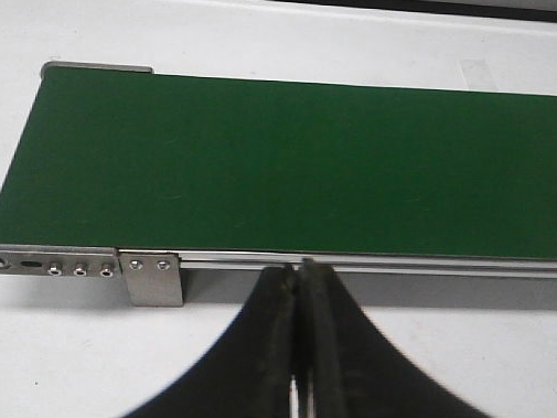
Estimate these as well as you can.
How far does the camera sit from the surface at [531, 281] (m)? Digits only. 0.406
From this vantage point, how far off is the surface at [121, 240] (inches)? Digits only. 12.6
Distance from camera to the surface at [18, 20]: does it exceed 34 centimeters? yes
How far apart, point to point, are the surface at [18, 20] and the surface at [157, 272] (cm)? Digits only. 33.9
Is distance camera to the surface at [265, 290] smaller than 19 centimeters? yes
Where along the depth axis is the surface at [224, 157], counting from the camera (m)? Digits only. 0.363
